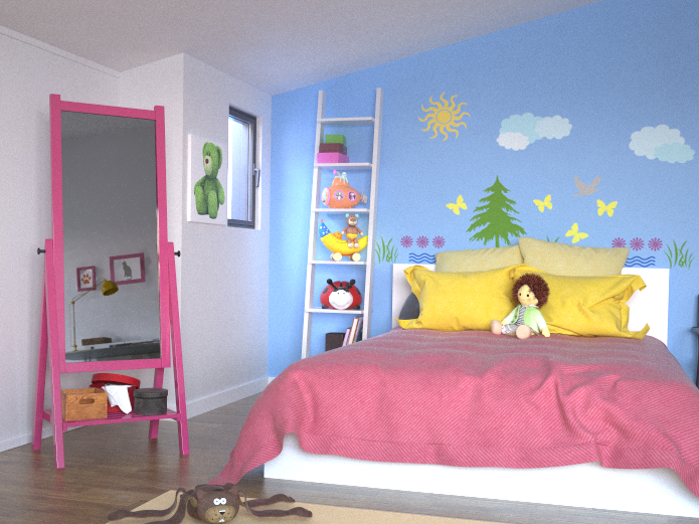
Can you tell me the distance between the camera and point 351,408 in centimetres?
320

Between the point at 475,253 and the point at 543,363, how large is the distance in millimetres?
1795

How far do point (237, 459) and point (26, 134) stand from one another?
5.61 ft

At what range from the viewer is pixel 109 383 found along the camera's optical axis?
3.71 m

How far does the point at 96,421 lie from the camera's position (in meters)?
3.52

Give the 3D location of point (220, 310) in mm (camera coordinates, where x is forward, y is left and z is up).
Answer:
(4918, 714, -268)

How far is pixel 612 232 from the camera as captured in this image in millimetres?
5043

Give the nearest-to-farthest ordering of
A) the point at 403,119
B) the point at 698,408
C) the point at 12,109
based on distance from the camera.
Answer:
the point at 698,408 < the point at 12,109 < the point at 403,119

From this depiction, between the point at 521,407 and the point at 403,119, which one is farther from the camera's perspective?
the point at 403,119

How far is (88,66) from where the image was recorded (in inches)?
169

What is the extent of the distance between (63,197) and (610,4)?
3211 millimetres

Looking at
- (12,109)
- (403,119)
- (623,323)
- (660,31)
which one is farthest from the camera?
(403,119)

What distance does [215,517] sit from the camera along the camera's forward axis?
2610 mm

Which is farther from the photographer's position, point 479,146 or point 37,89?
point 479,146

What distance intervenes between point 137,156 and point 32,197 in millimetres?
506

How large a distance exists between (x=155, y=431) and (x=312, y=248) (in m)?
1.67

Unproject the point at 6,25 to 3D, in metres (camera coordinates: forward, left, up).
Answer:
(3.67, 1.41, 0.97)

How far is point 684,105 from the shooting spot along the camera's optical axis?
494 cm

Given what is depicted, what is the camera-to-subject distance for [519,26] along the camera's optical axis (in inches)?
204

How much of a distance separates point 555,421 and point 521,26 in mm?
2906

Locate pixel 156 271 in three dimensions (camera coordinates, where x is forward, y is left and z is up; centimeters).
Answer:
(383, 83, -4)

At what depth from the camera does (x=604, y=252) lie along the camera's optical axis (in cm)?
483

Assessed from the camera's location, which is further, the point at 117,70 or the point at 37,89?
the point at 117,70
